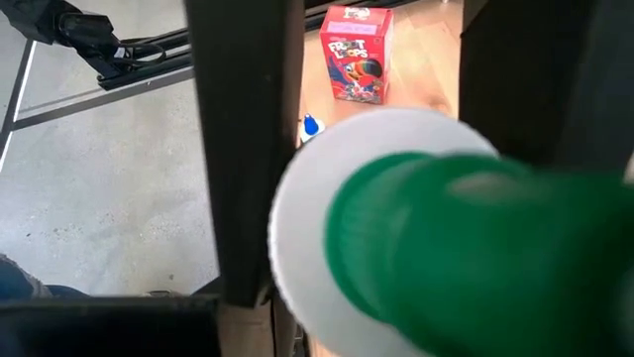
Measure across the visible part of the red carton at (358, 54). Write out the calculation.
True span ≈ 7.5 cm
Edges: (324, 51), (389, 57)
Apparent span = sqrt((389 - 324)^2 + (57 - 51)^2) = 65 px
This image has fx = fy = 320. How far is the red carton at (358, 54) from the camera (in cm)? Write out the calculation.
Depth = focal length * true span / apparent span = 320 * 7.5 / 65 = 36.9 cm
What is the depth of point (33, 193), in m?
1.605
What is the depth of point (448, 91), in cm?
44.1
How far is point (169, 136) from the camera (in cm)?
160.8
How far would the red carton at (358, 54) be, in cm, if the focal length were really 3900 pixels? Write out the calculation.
Depth = focal length * true span / apparent span = 3900 * 7.5 / 65 = 450.0 cm
